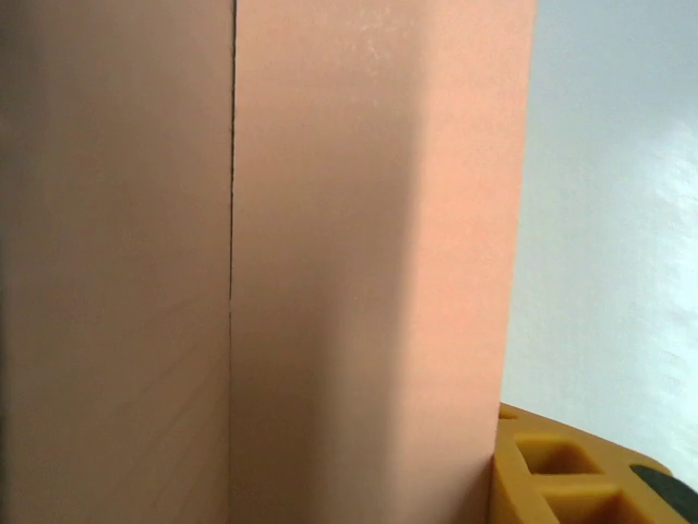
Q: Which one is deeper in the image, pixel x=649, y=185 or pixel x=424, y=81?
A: Pixel x=649, y=185.
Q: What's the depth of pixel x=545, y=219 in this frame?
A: 22.7 centimeters.
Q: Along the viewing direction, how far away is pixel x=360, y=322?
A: 6.1 centimeters.
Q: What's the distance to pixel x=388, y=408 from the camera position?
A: 6.2 centimeters.
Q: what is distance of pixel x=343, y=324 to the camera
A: 6.1 centimeters.
